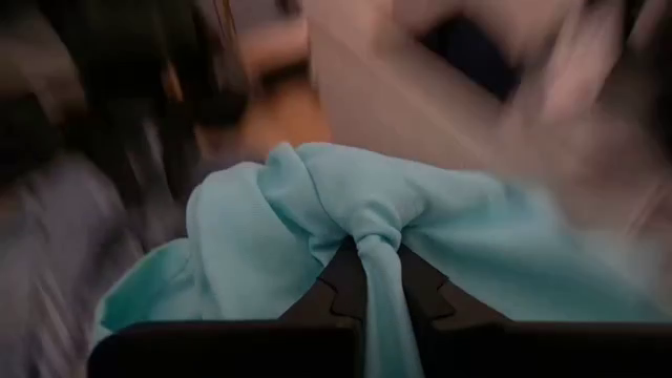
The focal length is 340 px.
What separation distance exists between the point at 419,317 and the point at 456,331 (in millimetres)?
15

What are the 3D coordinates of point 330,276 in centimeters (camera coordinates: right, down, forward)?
(-0.2, 1.9, 7.5)

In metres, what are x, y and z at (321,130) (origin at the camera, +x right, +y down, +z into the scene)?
(-0.021, -0.079, 0.452)

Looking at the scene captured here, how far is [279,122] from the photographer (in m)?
0.47

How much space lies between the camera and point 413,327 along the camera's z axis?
0.220 feet

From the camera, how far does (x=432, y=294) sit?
67 mm

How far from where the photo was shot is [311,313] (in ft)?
0.20

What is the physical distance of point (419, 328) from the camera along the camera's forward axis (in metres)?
0.06

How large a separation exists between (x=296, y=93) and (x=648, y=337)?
1.639 ft

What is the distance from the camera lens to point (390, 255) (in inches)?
3.35

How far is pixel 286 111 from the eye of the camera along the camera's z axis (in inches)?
18.81

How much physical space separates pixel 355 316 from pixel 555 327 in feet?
0.10

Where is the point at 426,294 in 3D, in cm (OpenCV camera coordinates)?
(1.7, 2.1, 6.7)

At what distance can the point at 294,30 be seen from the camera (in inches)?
22.56

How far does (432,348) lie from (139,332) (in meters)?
0.04

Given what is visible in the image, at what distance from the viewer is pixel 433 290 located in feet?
0.23

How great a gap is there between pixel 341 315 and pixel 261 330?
0.03 m
